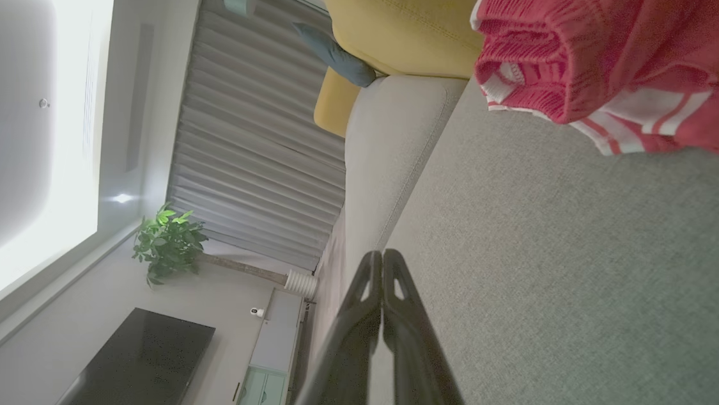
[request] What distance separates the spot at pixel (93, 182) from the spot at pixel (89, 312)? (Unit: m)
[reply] 1.244 meters
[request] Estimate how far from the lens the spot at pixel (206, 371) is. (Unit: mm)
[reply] 2612 millimeters
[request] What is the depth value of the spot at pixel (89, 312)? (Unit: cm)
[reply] 271.4 centimeters
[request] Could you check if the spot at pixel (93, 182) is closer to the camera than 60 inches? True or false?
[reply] false
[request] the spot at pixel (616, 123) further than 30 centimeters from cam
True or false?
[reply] false
